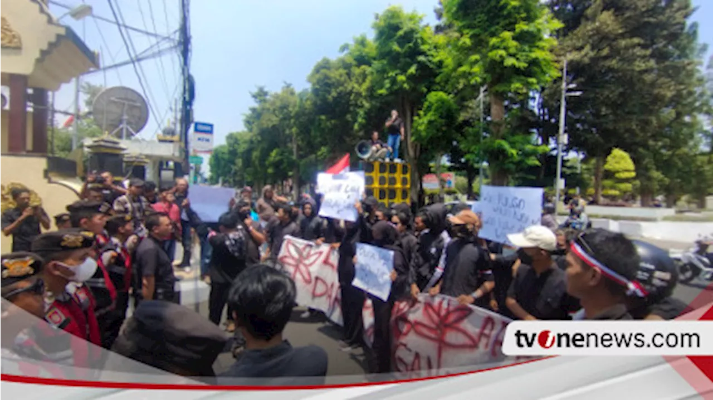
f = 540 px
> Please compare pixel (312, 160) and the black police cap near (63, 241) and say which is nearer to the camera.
When pixel (312, 160) and the black police cap near (63, 241) are compared by distance to the camera, the closer is the black police cap near (63, 241).
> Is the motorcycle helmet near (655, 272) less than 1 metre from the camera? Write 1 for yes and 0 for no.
0
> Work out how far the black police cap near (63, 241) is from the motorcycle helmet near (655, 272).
The distance separating the black police cap near (63, 241) and the motorcycle helmet near (655, 272) is roughly 2.55 metres.
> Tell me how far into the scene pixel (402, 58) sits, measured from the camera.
Seen from the camera, pixel (402, 58) lies at a depth of 2.50 metres.
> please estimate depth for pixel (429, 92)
From the lens, pixel (429, 92) is about 2.52 metres away.
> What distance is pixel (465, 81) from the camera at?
From the lens, pixel (465, 81) is about 2.45 metres away.
